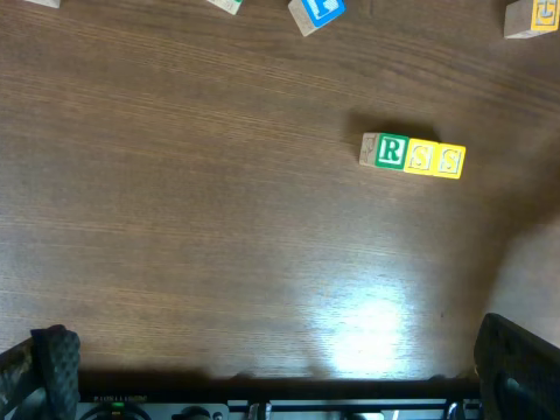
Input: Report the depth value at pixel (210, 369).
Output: ~0.364 meters
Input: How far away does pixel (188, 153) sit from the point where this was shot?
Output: ~0.326 meters
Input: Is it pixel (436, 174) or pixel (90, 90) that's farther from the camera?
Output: pixel (436, 174)
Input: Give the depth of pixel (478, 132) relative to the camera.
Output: ~0.397 meters
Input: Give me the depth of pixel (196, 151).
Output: ~0.327 meters
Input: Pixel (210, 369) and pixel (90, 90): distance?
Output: ~0.273 meters
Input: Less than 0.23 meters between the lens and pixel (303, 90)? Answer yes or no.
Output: no
